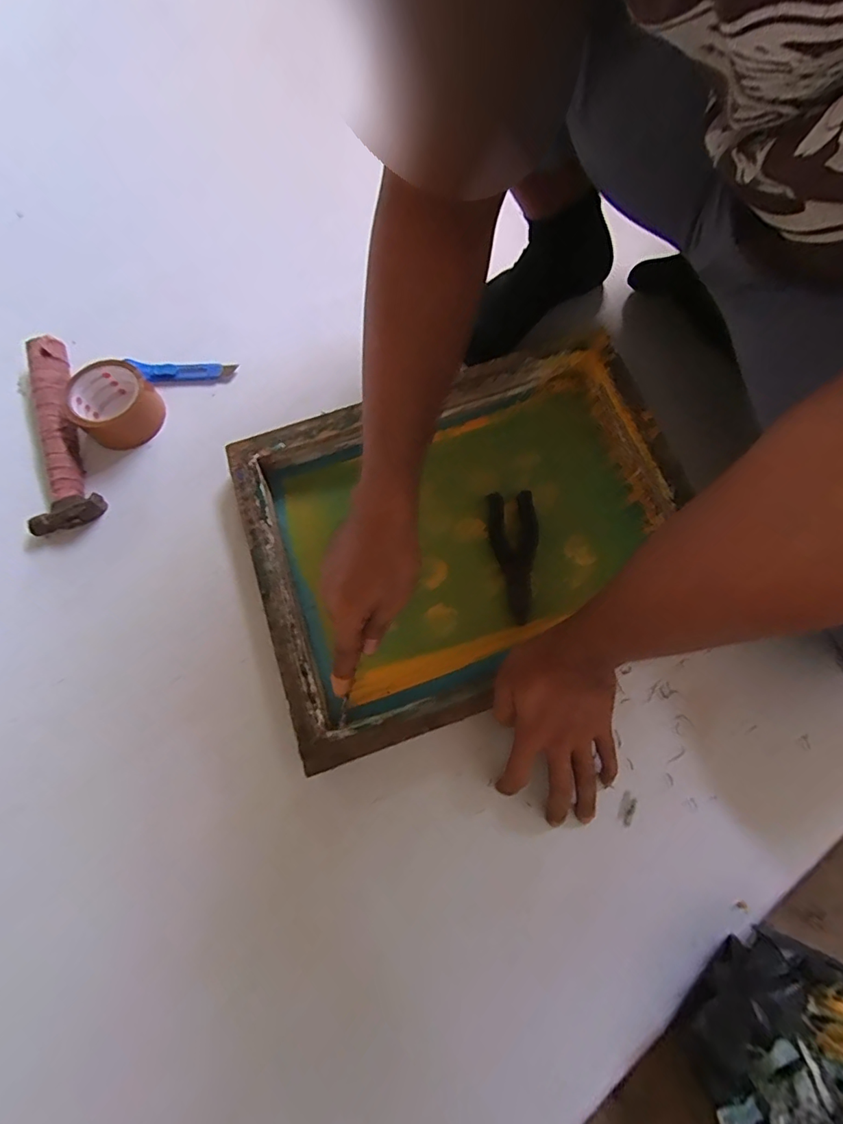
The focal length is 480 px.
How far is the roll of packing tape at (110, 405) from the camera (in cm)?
58.0
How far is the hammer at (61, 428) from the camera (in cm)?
58.4
